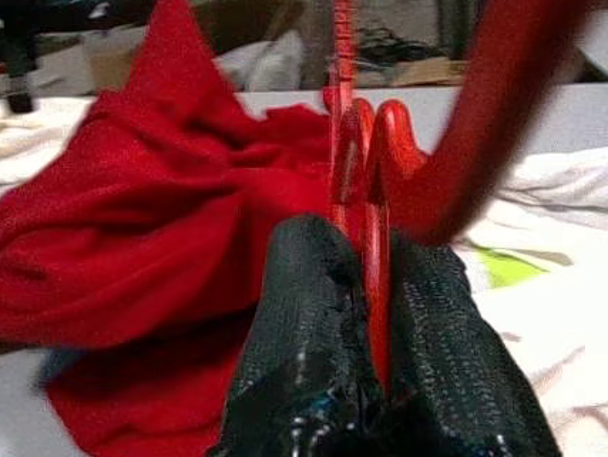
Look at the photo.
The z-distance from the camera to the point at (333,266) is 7.4 cm.
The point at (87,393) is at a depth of 29.5 cm.
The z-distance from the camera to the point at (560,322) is 23.9 cm.
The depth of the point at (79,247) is 25.4 cm.
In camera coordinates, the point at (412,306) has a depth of 6.9 cm.
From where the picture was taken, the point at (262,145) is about 32.8 cm away.
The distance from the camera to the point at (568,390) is 21.5 cm.
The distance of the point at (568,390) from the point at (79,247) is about 20.6 cm.
